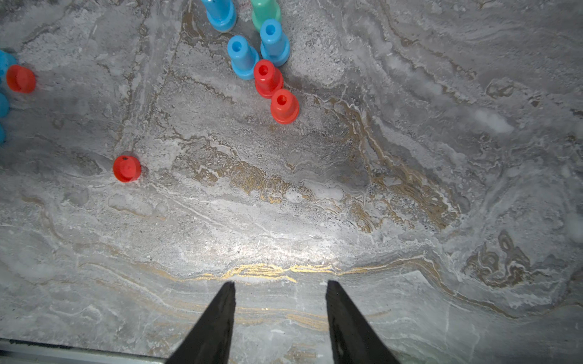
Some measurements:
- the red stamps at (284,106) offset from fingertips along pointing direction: 10 cm
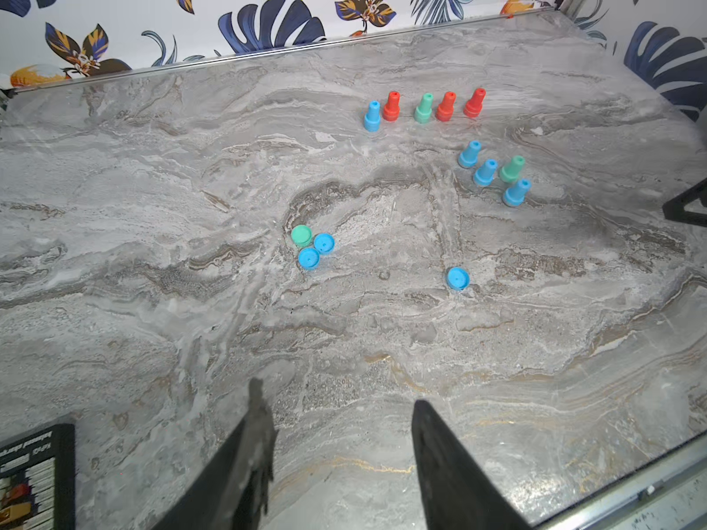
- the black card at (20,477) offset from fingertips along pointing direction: 8 cm
